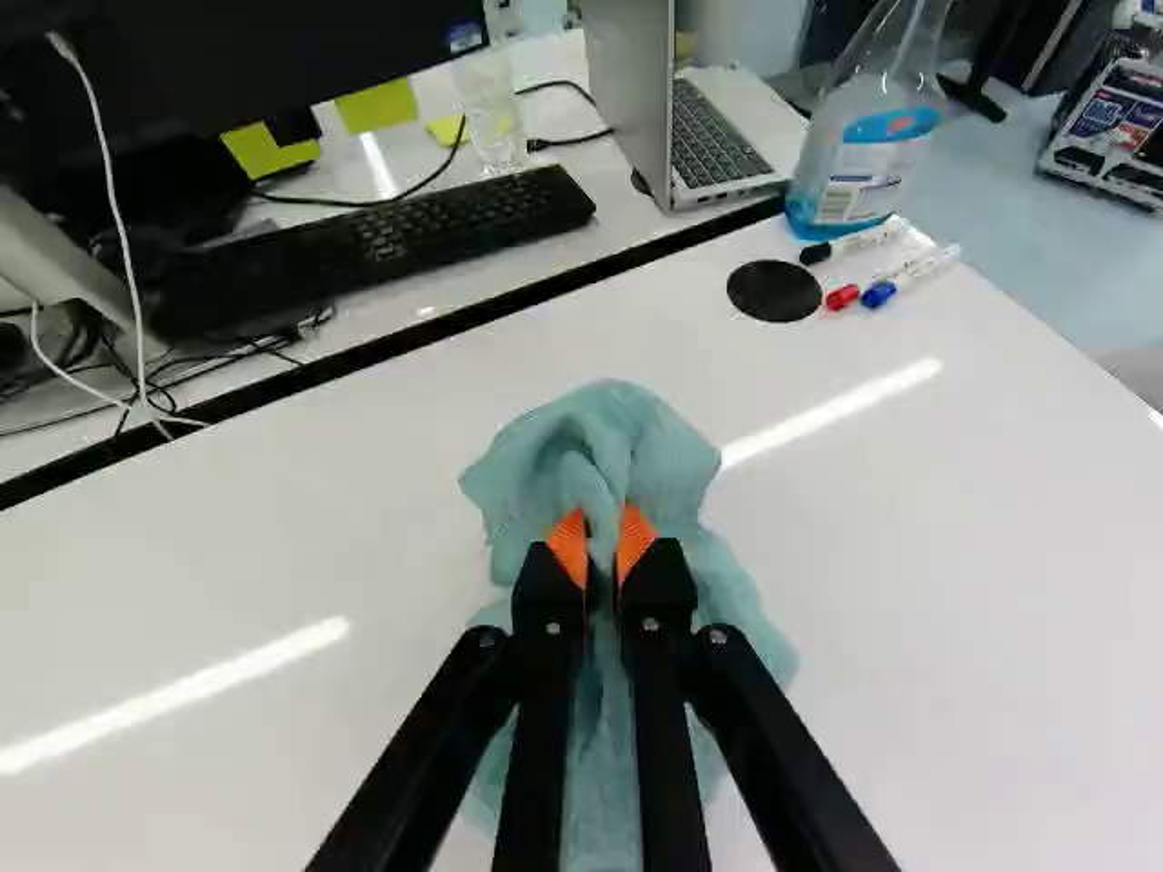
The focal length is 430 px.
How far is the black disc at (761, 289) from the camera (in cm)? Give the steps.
Real size ≈ 9.1 cm
Edges: (727, 285), (823, 297)
Apparent size = √((823 − 727)² + (297 − 285)²) = 97 px
Distance from the camera = focal length × real size ÷ apparent size = 430 × 9.1 ÷ 97 = 40.3 cm
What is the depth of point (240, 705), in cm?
26.7
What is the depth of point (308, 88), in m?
0.359
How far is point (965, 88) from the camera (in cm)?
210.7
